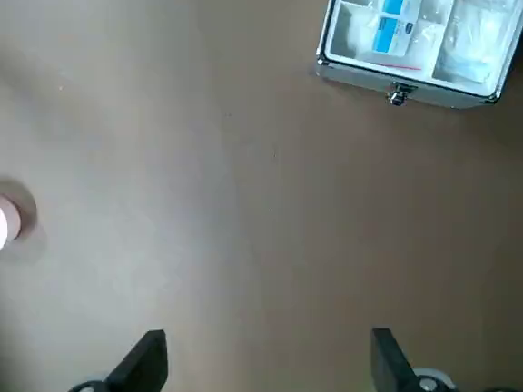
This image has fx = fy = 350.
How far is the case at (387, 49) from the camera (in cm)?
44.9
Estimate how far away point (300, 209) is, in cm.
62.1
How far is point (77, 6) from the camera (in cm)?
57.2
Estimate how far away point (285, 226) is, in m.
0.630
